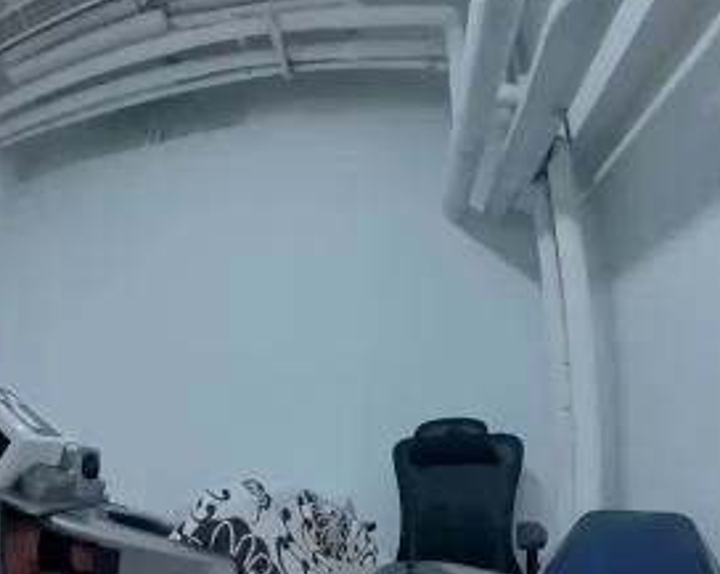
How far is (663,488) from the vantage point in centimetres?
88.6

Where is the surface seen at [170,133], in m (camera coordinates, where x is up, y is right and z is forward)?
(0.940, -1.125, 2.336)

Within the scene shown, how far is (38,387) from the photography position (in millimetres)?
1949

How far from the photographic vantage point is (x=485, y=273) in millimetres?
1803

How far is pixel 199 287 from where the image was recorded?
197.7cm

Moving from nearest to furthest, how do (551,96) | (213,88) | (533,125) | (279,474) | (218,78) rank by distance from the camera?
(551,96)
(533,125)
(279,474)
(218,78)
(213,88)

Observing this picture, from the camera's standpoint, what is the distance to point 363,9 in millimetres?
1696

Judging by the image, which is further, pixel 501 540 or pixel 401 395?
pixel 401 395

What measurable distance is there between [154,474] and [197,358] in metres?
0.610

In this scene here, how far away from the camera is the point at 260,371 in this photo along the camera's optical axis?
1.796 meters

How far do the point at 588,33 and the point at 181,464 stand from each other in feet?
7.202

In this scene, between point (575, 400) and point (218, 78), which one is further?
point (218, 78)

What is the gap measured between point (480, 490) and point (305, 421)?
80.9 cm

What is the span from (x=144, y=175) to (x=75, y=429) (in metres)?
1.455

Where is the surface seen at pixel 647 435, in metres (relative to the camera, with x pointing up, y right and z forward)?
(-0.436, 0.908, 1.013)

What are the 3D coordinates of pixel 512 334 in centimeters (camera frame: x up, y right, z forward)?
(-19.8, 67.7, 169.7)

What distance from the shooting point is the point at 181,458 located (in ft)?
5.646

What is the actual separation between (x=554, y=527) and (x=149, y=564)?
179.1cm

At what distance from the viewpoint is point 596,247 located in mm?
1430

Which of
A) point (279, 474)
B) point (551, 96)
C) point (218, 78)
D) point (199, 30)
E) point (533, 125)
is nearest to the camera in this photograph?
point (551, 96)

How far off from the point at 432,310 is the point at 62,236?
87.75 inches

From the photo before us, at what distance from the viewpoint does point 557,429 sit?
1.224m

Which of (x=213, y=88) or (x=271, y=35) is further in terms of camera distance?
(x=213, y=88)
